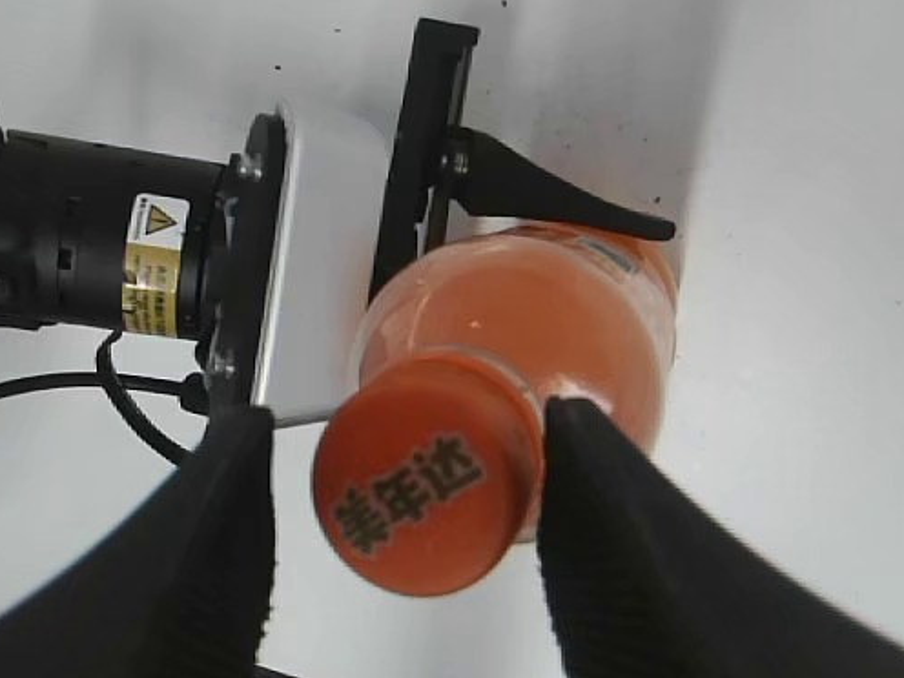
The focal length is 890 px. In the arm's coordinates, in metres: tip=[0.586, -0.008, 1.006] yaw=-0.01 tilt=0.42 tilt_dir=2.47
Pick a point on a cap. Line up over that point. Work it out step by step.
Cap: pixel (405, 505)
Spot straight below the gripper: (409, 468)
Error right in the picture ≈ 0.002 m
Error up in the picture ≈ -0.002 m
Picture right, in the arm's axes = (cos(yaw), sin(yaw)) = (cos(-0.01), sin(-0.01)) = (1.000, -0.010)
Picture up, in the arm's axes = (-sin(yaw), cos(yaw)) = (0.010, 1.000)
Move = error right · picture right + error up · picture up = 0.002 · (1.000, -0.010) + (-0.002) · (0.010, 1.000) = (0.002, -0.002) m
New position = tip + move = (0.586, -0.008) + (0.002, -0.002) = (0.588, -0.010) m
Distance to move = √(0.002² + (-0.002)²) = 0.003 m
Lined up before the move (within 0.02 m)? 0.003 < 0.02, so yes
